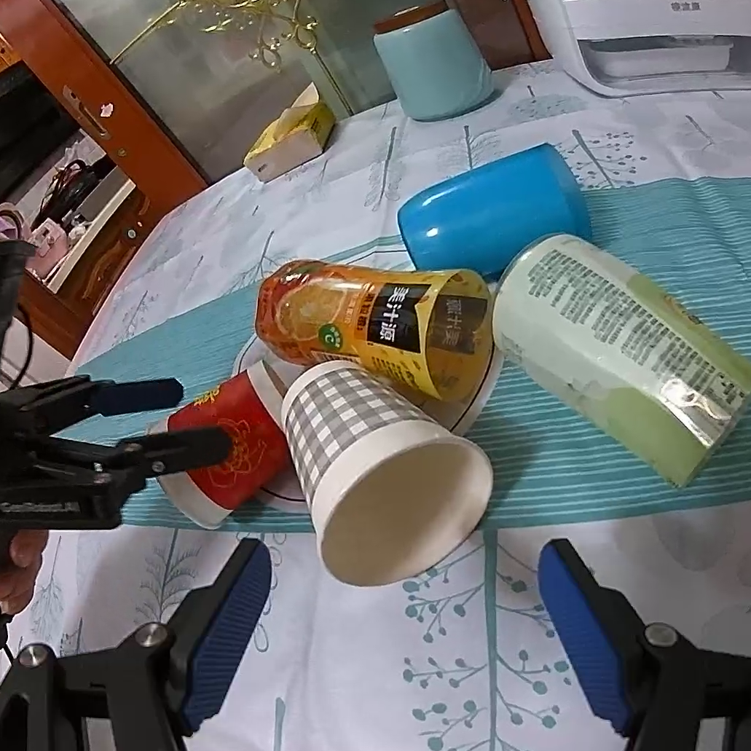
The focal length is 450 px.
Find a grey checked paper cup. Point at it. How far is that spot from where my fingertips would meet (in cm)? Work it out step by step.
Where the fingertips would meet: pixel (407, 549), depth: about 12.9 cm
Grey checked paper cup: pixel (396, 491), depth: about 16.3 cm
Forward = object depth - fingertip depth = 16.3 - 12.9 = 3.4 cm
Right of the fingertips: about -0.4 cm
Down from the fingertips: about -1.3 cm
Total distance = sqrt(forward^2 + right^2 + down^2) = sqrt(3.4^2 + (-0.4)^2 + (-1.3)^2) = 3.7 cm
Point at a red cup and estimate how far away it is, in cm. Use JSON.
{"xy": [242, 406], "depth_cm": 21.5}
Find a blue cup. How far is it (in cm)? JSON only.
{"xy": [477, 218], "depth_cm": 21.4}
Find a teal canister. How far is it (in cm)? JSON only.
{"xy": [441, 76], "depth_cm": 36.1}
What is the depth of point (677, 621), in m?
0.134
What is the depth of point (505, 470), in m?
0.195
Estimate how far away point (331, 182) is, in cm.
42.3
